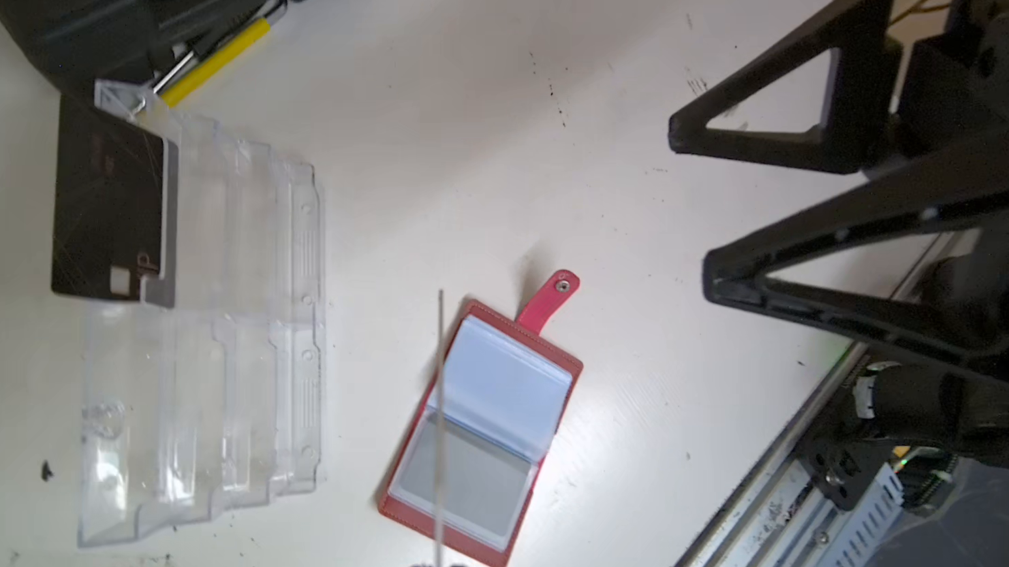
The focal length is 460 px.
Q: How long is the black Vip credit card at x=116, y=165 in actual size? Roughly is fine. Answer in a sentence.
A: The length of the black Vip credit card at x=116, y=165 is about 8 cm.
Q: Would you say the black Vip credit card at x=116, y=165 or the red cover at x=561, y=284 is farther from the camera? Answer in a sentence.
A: In terms of distance to the camera, between the black Vip credit card at x=116, y=165 and the red cover at x=561, y=284 the larger belongs to the red cover.
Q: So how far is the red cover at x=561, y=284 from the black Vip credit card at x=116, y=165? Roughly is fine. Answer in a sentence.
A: The distance of the red cover at x=561, y=284 from the black Vip credit card at x=116, y=165 is about 27 cm.
